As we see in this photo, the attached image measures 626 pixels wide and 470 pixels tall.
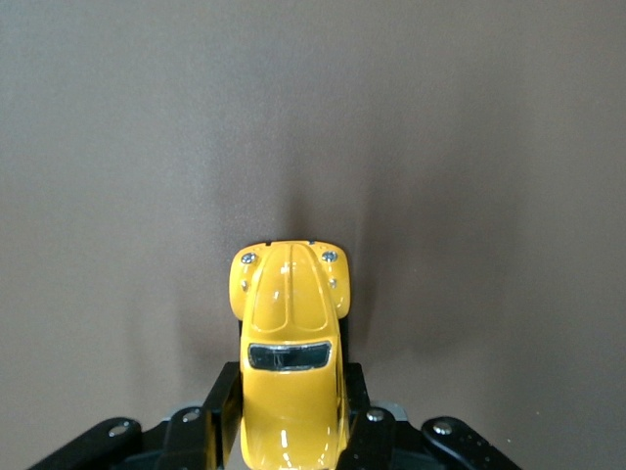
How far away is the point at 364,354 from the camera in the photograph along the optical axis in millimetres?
171

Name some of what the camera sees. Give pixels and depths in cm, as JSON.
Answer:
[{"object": "yellow beetle car", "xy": [287, 343], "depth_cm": 13.6}]

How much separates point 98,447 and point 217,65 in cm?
13.9

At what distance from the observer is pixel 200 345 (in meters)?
0.17

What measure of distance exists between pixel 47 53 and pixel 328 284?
146 millimetres

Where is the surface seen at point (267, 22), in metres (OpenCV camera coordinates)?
(-0.020, -0.087, 0.152)

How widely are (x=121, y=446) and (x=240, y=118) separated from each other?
0.12 metres

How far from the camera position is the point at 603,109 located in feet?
0.52

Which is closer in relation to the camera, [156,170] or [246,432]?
[246,432]

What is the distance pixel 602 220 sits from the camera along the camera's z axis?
0.16 meters

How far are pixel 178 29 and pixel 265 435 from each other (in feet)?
0.52

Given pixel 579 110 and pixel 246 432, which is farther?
pixel 579 110

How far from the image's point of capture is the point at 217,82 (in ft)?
0.51

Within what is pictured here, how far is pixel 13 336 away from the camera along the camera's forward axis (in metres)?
0.17

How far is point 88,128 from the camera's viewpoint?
15.6 cm

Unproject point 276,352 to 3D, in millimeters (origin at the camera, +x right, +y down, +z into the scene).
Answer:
(-14, 40, 135)

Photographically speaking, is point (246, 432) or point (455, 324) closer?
point (246, 432)

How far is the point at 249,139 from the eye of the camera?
158 mm
